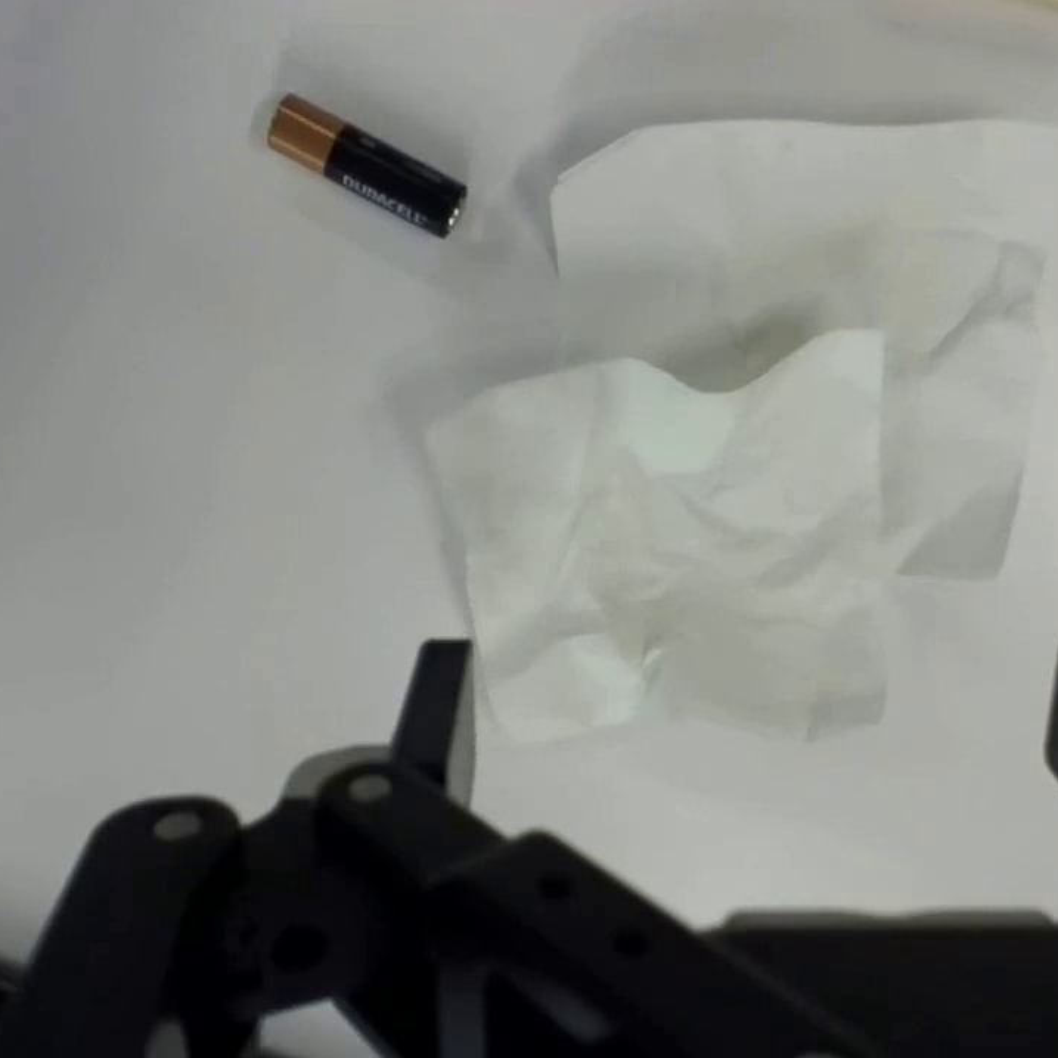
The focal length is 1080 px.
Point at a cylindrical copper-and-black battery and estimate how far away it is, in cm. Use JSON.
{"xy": [397, 182], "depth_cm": 25.5}
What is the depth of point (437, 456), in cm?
29.3
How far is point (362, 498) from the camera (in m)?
0.299
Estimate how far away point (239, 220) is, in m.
0.274
